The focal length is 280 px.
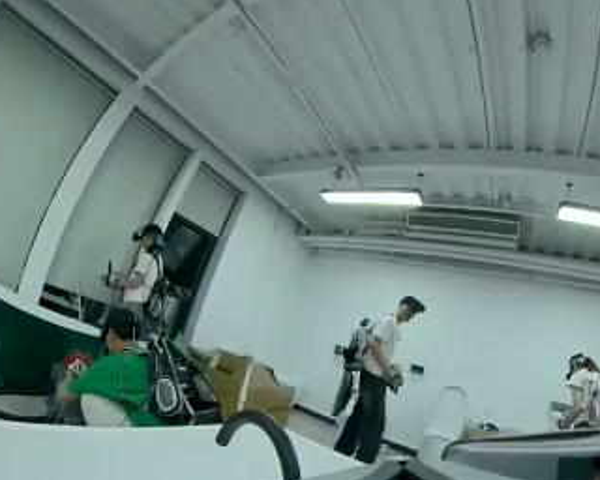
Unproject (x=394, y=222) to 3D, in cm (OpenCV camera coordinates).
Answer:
(126.3, -28.2, 381.8)

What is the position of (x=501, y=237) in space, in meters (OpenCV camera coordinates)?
(2.122, -0.146, 2.600)

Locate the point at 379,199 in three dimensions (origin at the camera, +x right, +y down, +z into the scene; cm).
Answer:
(81.1, -44.8, 299.0)

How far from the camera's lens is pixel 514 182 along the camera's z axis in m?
2.26

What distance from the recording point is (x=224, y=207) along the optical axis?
13.267 feet

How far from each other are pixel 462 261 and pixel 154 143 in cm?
397.9

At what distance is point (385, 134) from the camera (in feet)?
8.61

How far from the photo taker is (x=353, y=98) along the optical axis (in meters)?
2.43

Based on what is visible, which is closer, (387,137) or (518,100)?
(518,100)

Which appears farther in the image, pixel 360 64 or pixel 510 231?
pixel 510 231

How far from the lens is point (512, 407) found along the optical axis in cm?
212.9

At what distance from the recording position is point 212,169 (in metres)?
3.82

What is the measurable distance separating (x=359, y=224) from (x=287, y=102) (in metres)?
2.18

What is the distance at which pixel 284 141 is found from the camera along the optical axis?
3.40 meters

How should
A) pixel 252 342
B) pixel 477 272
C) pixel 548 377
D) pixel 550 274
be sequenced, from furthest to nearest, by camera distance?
1. pixel 252 342
2. pixel 477 272
3. pixel 550 274
4. pixel 548 377

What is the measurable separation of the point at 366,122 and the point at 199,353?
2.90m

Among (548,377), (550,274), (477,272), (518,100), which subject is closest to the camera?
(518,100)

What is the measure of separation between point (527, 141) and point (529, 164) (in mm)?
191

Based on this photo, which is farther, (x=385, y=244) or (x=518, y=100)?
(x=385, y=244)

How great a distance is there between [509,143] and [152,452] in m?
2.90

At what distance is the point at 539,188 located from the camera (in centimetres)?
212.3

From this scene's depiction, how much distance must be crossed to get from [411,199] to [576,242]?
2.08m

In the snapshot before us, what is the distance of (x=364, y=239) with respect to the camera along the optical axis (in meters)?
3.93
